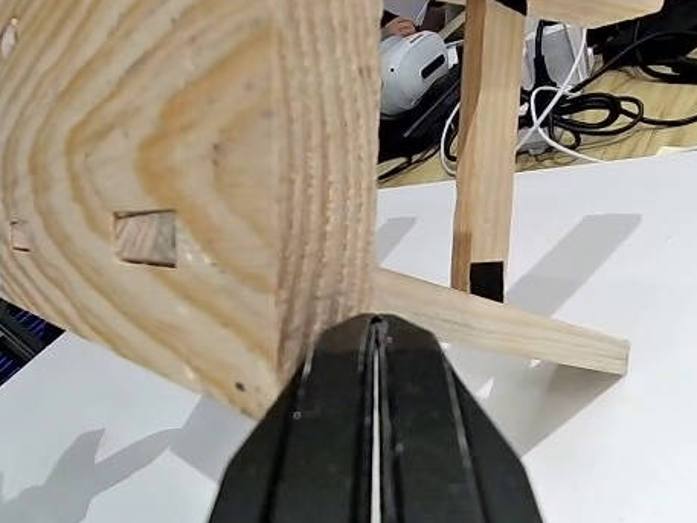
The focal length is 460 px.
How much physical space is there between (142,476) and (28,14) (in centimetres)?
29.9

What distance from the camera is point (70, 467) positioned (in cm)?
39.4

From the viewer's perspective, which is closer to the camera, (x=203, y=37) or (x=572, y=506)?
(x=203, y=37)

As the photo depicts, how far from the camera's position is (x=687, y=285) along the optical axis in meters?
0.266

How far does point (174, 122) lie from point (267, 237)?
0.157 feet

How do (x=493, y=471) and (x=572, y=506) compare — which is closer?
(x=493, y=471)

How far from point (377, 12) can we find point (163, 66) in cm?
5.7

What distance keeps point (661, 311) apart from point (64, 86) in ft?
1.011

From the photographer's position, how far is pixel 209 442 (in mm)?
345

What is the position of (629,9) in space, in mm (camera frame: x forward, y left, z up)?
(199, -119, 106)

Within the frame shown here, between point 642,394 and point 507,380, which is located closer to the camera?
point 642,394

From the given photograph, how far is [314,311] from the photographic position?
0.335 ft

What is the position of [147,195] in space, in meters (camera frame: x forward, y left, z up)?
(0.137, 0.057, 0.018)

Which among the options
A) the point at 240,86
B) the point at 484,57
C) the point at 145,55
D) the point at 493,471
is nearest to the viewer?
the point at 493,471

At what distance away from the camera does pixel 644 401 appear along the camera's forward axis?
22.0 centimetres

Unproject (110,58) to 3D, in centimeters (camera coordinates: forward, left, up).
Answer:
(14.9, 7.1, 6.0)

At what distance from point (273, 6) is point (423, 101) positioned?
2.059 ft

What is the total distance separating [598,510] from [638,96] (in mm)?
460

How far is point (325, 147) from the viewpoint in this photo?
103 millimetres

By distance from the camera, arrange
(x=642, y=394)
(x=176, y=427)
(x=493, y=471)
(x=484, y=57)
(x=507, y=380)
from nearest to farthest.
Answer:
(x=493, y=471) → (x=484, y=57) → (x=642, y=394) → (x=507, y=380) → (x=176, y=427)

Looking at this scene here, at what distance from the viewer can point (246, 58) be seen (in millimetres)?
102

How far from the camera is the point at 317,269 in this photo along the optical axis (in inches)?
4.04

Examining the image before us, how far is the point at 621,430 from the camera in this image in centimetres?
21.4
